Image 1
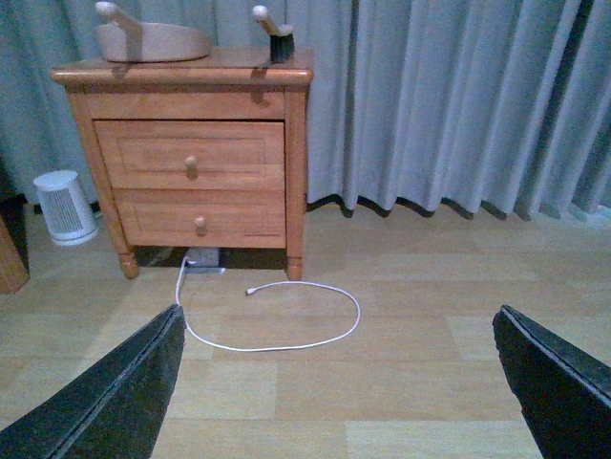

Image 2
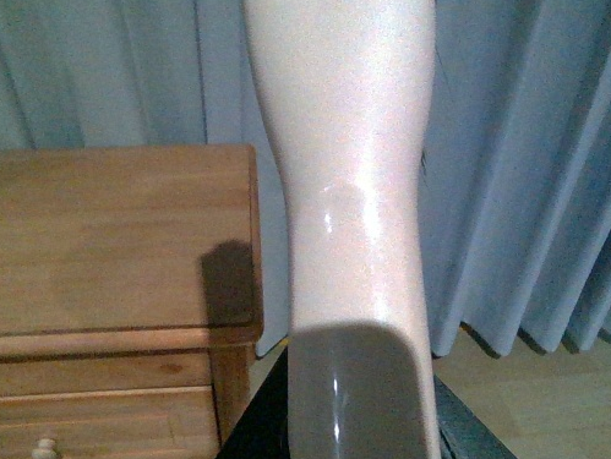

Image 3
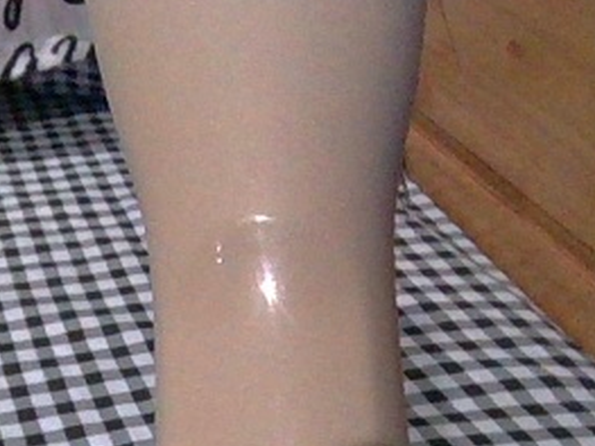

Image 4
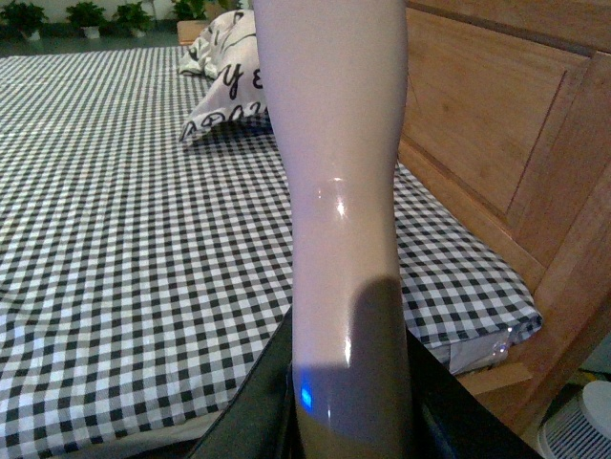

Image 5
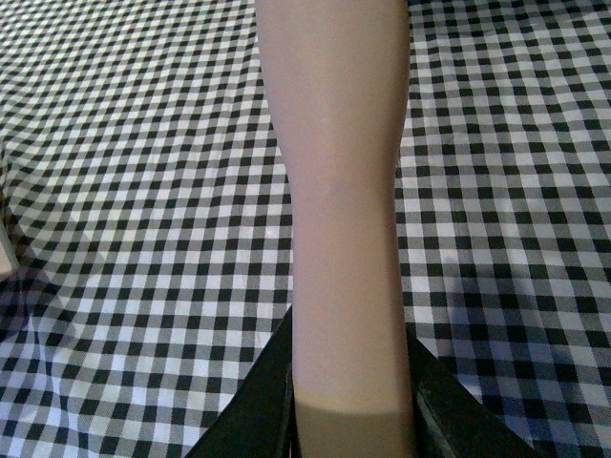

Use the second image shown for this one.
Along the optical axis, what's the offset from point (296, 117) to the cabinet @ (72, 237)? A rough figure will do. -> 49 cm
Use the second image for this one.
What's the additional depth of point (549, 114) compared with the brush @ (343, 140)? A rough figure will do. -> 72 cm
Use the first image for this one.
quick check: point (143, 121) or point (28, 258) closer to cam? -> Point (143, 121)
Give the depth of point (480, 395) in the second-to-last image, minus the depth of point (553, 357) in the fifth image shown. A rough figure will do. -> 27 cm
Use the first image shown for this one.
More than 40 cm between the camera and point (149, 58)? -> Yes
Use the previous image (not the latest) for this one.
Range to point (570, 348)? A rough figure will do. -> 44 cm
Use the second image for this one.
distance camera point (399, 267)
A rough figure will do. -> 8 cm
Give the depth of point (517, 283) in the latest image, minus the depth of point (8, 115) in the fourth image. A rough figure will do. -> -68 cm
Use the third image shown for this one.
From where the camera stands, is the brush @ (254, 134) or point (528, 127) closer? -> The brush @ (254, 134)
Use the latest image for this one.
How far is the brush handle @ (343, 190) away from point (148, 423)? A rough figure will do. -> 23 cm
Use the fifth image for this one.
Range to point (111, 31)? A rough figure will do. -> 49 cm
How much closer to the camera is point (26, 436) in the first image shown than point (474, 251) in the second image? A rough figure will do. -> 87 cm
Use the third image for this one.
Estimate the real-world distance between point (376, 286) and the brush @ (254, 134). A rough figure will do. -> 2 cm
